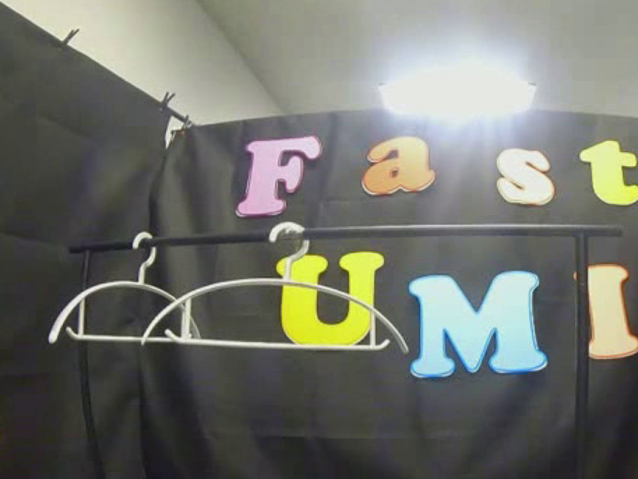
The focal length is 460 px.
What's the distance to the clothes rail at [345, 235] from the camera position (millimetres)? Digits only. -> 624
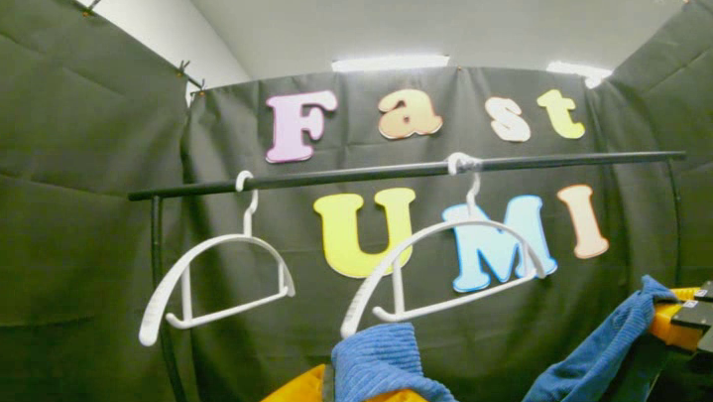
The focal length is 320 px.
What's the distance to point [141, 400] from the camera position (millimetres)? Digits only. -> 621
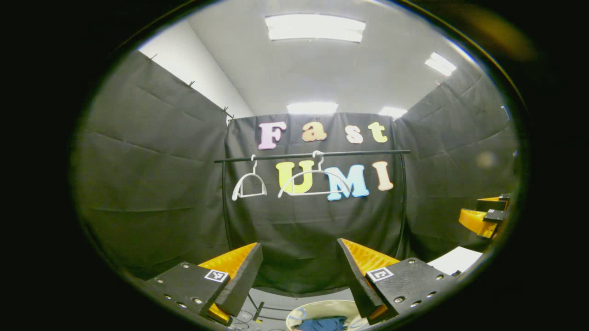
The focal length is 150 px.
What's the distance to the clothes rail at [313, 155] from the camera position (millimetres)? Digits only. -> 619
